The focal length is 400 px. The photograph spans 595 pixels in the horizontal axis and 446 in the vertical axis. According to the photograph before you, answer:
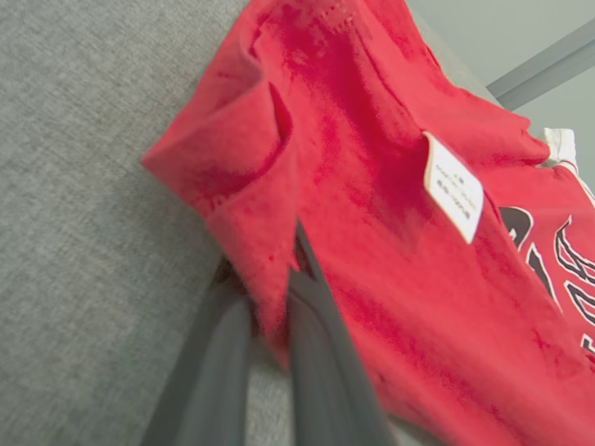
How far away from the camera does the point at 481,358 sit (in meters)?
0.14

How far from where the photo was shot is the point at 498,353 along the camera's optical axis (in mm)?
152

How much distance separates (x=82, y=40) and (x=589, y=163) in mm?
858

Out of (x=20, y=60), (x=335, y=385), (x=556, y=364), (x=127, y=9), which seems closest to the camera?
(x=335, y=385)

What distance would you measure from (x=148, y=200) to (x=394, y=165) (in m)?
0.09

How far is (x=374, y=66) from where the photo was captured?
13.7 centimetres

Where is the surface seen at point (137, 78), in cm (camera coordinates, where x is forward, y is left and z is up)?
(10.9, 4.6, 4.2)

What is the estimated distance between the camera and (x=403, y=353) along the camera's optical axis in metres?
0.13

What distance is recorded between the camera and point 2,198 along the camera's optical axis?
0.08 m

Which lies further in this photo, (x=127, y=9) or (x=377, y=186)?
(x=377, y=186)

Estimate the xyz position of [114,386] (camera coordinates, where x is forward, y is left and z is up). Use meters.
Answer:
(0.083, 0.038, -0.035)

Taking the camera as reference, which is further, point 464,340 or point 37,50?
point 464,340

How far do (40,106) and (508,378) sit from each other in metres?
0.17

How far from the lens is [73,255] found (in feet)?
0.28

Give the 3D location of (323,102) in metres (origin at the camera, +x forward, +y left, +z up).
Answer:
(0.137, -0.009, 0.042)

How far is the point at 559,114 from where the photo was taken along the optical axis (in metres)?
0.69

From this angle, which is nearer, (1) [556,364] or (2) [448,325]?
(2) [448,325]

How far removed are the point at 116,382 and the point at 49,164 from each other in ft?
0.17

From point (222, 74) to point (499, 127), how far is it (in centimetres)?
17.0

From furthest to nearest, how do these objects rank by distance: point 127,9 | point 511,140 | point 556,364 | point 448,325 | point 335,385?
point 511,140
point 556,364
point 448,325
point 127,9
point 335,385

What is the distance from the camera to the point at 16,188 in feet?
0.27

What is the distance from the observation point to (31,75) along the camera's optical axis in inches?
3.56
